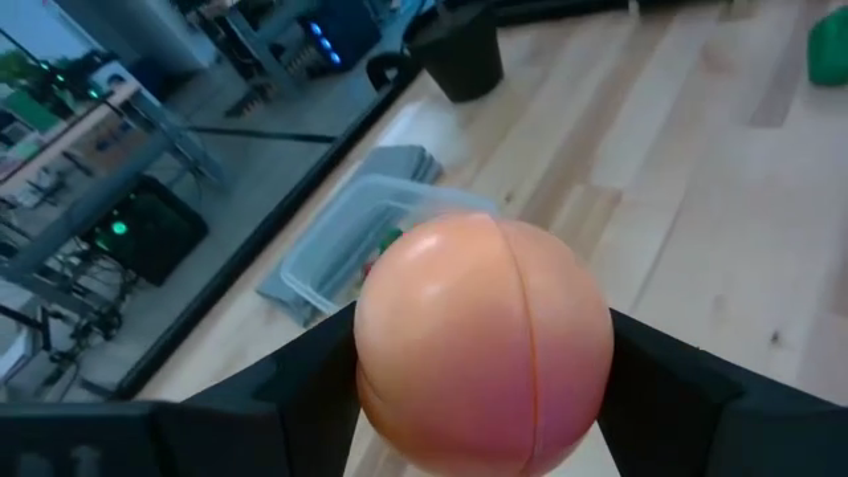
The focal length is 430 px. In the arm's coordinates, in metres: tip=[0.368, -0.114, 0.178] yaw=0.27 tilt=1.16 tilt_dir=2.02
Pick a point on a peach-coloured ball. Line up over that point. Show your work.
Peach-coloured ball: pixel (484, 323)
Spot straight below the gripper: (467, 318)
Error right in the picture ≈ 0.012 m
Error up in the picture ≈ -0.022 m
Picture right, in the arm's axes = (cos(yaw), sin(yaw)) = (cos(0.27), sin(0.27)) = (0.964, 0.267)
Picture up, in the arm's axes = (-sin(yaw), cos(yaw)) = (-0.267, 0.964)
Move = error right × picture right + error up × picture up = 0.012 × (0.964, 0.267) + (-0.022) × (-0.267, 0.964) = (0.017, -0.018) m
Goal = tip + move = (0.368, -0.114) + (0.017, -0.018) = (0.385, -0.132) m
Distance to move = √(0.017² + (-0.018)²) = 0.025 m
Lined up already (within 0.02 m)? 0.025 ≥ 0.02, so no
